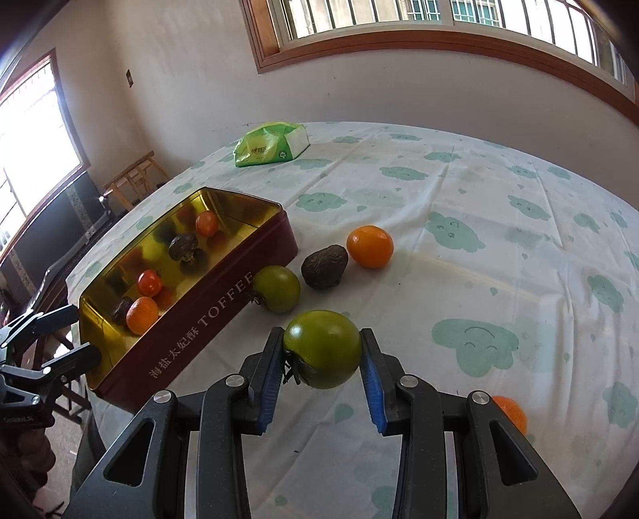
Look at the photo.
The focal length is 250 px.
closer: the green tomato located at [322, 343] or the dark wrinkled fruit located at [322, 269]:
the green tomato
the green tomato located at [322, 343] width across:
1.3 inches
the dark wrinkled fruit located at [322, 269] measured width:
1.5 inches
